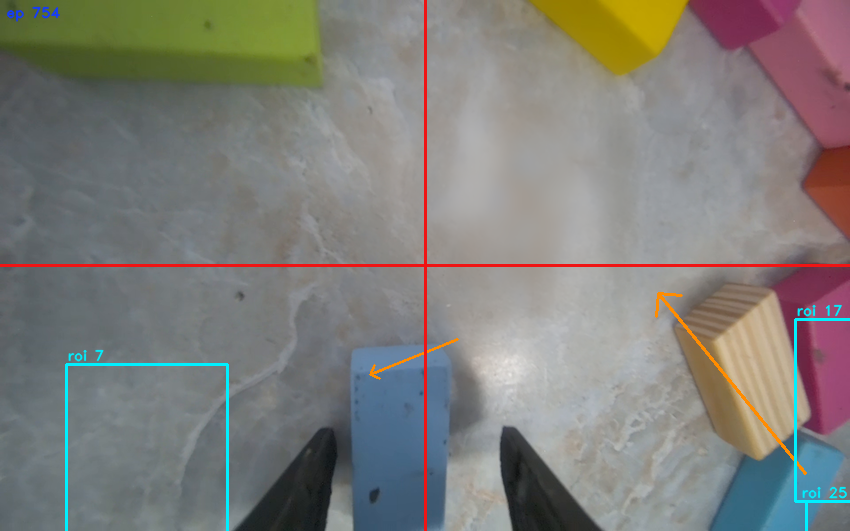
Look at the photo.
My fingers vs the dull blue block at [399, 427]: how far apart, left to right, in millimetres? Around 6 millimetres to the left.
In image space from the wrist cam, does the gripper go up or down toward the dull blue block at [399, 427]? Camera frame says up.
